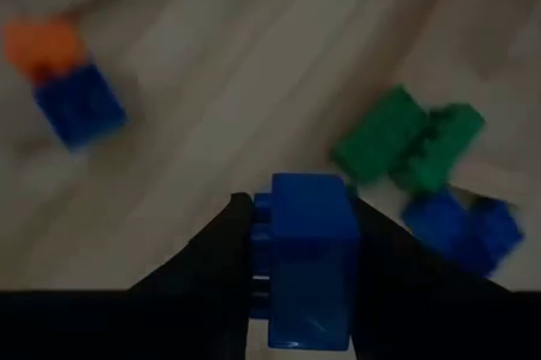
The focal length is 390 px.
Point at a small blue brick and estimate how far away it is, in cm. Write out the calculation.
Position in the image: (435, 218)
Edge pixels: (417, 198), (459, 240)
Size in pixels = sqrt((459 - 417)**2 + (240 - 198)**2) = 59 px
True size ~ 3.7 cm
Depth = focal length * true size / size in pixels = 390 * 3.7 / 59 = 24.5 cm
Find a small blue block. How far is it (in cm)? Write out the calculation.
Position in the image: (78, 103)
Edge pixels: (65, 76), (96, 137)
Size in pixels = sqrt((96 - 65)**2 + (137 - 76)**2) = 68 px
True size ~ 3.2 cm
Depth = focal length * true size / size in pixels = 390 * 3.2 / 68 = 18.4 cm
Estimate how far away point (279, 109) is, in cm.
24.7
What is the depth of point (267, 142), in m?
0.24
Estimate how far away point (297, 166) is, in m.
0.25
